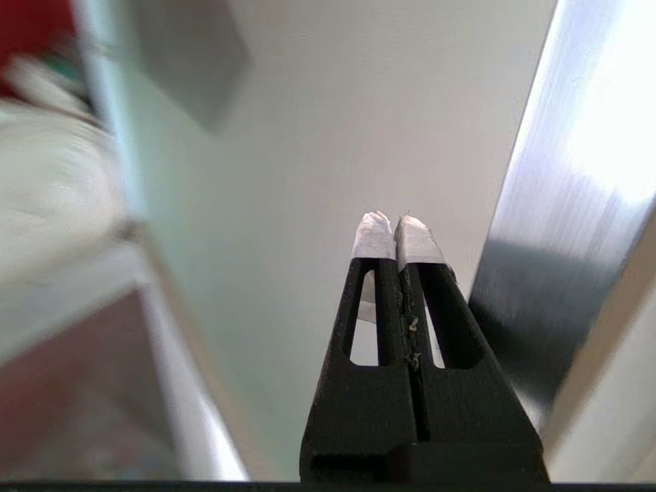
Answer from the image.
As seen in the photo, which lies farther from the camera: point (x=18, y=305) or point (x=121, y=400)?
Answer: Point (x=121, y=400)
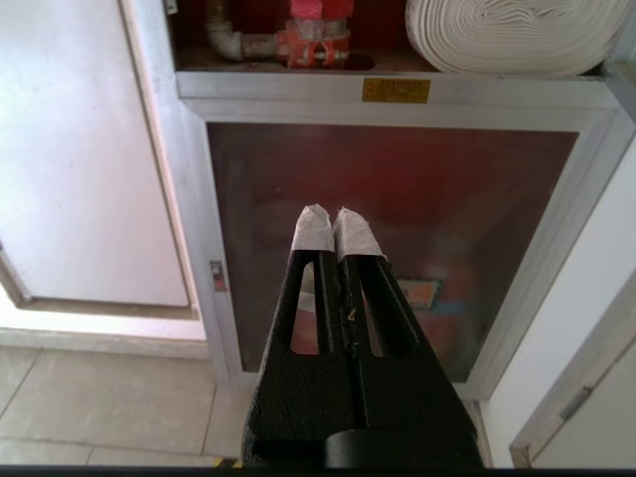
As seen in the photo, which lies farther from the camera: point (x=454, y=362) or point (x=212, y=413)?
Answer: Point (x=212, y=413)
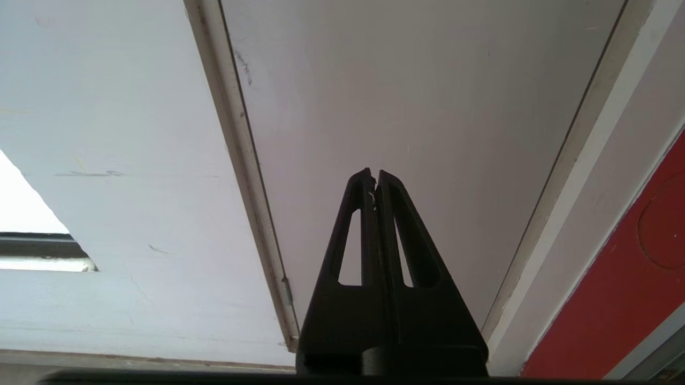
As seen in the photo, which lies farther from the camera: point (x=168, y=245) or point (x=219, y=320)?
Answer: Point (x=219, y=320)
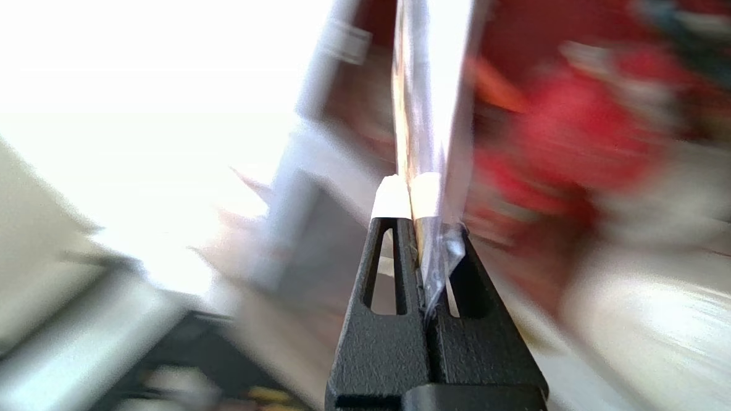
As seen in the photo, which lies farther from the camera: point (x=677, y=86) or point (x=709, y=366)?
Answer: Point (x=709, y=366)
